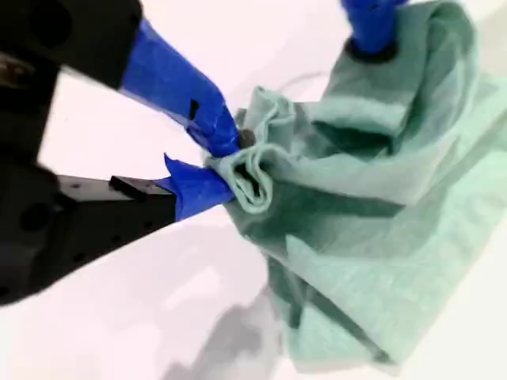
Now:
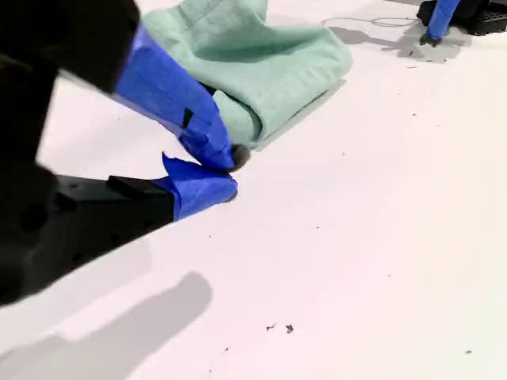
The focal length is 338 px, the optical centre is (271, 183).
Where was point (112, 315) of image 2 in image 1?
out of view
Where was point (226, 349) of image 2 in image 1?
out of view
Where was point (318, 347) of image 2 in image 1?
out of view
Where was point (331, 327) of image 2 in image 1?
out of view
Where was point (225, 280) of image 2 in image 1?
out of view
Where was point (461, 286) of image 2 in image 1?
out of view
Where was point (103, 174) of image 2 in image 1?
[262, 364]
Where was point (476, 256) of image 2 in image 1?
out of view
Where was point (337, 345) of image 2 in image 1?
out of view
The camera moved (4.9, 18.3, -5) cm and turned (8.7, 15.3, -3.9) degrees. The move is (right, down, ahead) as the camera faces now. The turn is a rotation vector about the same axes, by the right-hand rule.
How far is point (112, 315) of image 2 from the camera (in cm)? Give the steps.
In image 1: out of view, so can't triangulate
Estimated depth ≈ 18.0 cm
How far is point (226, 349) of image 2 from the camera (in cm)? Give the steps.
In image 1: out of view, so can't triangulate
Estimated depth ≈ 16.6 cm
